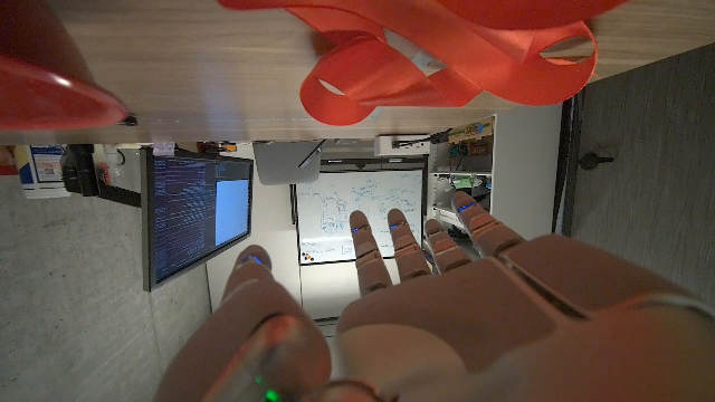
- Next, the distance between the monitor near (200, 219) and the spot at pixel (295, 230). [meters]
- distance from the monitor near (200, 219) to the spot at pixel (295, 230) is roughly 1.56m
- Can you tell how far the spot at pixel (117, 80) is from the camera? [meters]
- In camera coordinates, the spot at pixel (117, 80) has a depth of 0.23m.
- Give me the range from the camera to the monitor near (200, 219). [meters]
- From the lens, the monitor near (200, 219) is about 0.89m away.
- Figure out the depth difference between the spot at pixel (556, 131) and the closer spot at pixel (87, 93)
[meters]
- From the viewpoint, the spot at pixel (556, 131) is farther than the spot at pixel (87, 93) by approximately 1.44m.
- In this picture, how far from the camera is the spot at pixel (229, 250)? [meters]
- The spot at pixel (229, 250) appears at a camera distance of 2.41m.
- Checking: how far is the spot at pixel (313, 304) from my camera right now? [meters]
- The distance from the camera to the spot at pixel (313, 304) comes out to 2.60m.
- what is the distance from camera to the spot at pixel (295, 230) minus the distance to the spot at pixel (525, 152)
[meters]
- Along the viewing axis, the spot at pixel (295, 230) lies beyond the spot at pixel (525, 152) by 0.92m.
